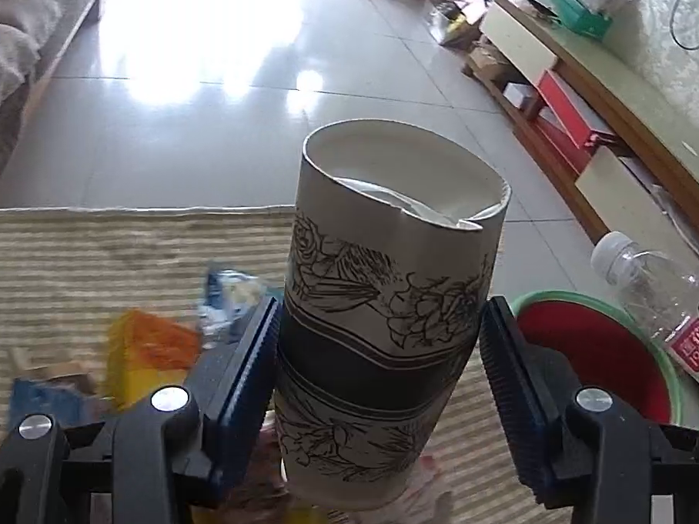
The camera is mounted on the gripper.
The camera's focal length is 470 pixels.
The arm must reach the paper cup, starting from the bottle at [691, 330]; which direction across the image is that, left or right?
left

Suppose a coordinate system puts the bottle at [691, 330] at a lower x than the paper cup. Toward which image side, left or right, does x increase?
left

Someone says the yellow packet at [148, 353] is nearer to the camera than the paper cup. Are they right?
no

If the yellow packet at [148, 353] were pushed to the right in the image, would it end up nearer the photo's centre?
yes

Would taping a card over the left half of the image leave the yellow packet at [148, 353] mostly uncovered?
no

